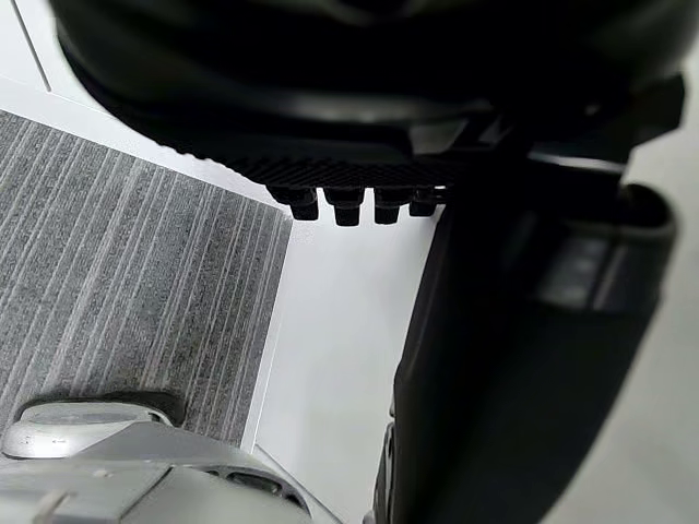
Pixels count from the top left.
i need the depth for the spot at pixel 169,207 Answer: Around 577 millimeters.
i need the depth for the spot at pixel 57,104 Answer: Around 468 millimeters.
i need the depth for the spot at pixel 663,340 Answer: Around 92 millimeters.
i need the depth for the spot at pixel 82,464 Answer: Around 76 millimeters.
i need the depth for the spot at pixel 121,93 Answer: Around 46 millimeters.
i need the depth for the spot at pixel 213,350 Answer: Around 563 millimeters.
